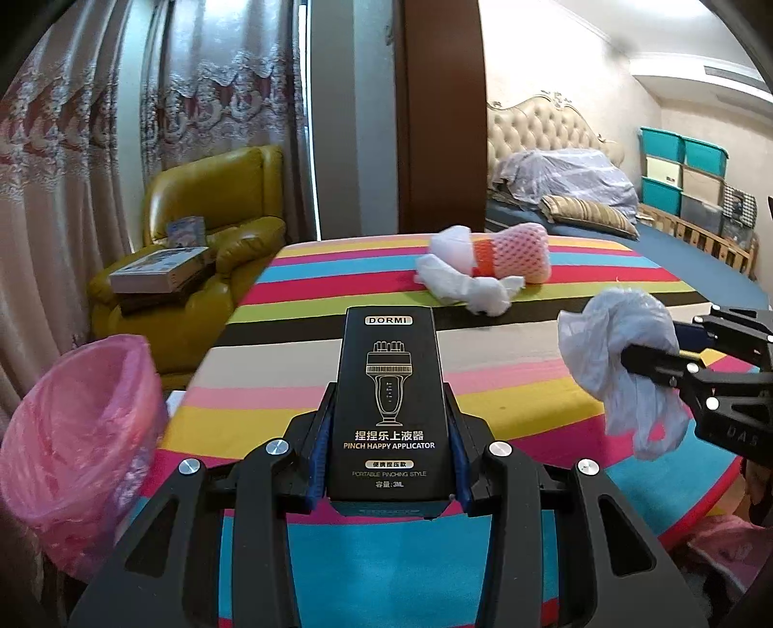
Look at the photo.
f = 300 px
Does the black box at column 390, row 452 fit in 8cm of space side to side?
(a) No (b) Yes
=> b
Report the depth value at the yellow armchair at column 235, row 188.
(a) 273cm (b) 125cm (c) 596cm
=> b
